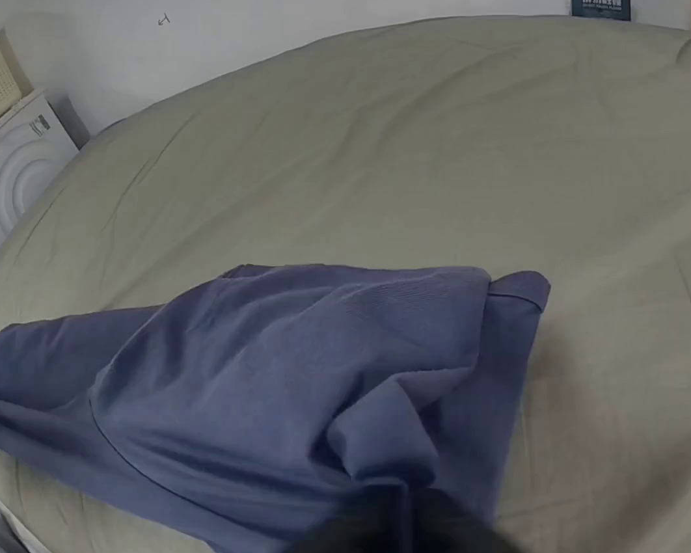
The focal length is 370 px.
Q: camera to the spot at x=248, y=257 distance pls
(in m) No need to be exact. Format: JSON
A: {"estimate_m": 0.28}
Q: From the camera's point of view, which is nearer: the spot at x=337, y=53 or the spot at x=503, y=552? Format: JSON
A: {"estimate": "spot at x=503, y=552"}
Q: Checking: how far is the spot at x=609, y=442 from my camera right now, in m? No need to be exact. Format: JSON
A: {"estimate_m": 0.12}
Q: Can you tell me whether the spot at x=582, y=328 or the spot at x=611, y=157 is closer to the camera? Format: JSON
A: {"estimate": "spot at x=582, y=328"}
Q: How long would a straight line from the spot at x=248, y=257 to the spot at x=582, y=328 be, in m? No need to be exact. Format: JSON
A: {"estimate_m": 0.23}
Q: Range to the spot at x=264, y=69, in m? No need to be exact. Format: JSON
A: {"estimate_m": 0.78}
